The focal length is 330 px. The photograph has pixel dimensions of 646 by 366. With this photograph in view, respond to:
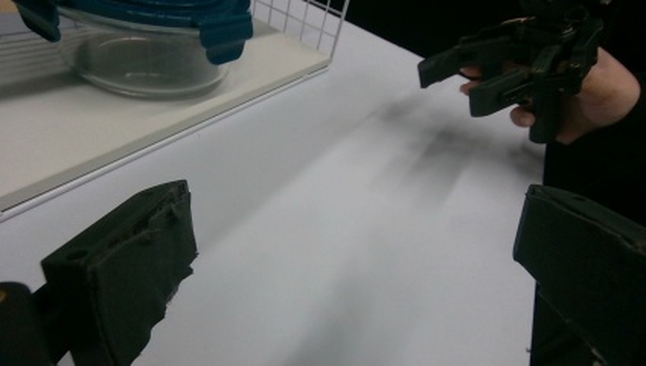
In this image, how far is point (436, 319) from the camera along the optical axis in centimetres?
19.2

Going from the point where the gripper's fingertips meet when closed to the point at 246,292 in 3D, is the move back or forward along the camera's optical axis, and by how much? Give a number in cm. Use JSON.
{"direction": "forward", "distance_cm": 6.0}

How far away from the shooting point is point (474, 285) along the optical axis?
21.7cm

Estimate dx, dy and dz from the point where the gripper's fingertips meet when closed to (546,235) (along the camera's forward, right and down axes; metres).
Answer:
(-0.035, 0.044, 0.005)

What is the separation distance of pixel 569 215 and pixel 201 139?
23.6 centimetres

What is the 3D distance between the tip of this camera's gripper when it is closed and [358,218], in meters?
0.124

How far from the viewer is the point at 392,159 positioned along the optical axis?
30.1 centimetres

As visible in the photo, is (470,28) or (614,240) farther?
(470,28)

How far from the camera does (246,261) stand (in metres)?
0.187

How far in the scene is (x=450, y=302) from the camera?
202 millimetres

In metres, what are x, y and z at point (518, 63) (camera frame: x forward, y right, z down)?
(0.293, 0.175, -0.107)

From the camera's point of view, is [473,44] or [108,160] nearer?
[108,160]

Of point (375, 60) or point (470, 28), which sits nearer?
point (375, 60)

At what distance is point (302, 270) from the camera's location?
0.192 m

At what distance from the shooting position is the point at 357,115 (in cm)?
34.4

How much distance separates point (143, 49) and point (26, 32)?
12.5 centimetres

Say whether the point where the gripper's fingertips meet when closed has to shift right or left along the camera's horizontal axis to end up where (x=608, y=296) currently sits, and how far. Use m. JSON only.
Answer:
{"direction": "right", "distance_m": 0.046}

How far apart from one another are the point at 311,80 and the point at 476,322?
289 mm

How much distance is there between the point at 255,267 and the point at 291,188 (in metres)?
0.071

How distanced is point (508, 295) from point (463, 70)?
20.7 cm

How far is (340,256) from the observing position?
8.12 inches

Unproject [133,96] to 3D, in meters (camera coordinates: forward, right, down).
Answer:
(0.246, -0.142, -0.065)

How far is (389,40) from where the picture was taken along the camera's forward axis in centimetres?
62.4

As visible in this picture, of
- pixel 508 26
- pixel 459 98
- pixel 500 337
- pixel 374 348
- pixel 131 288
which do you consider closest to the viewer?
pixel 131 288

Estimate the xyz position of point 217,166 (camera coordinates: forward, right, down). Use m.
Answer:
(0.236, -0.076, -0.012)

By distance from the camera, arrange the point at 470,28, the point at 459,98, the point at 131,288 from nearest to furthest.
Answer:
the point at 131,288, the point at 459,98, the point at 470,28

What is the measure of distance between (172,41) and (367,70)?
0.271m
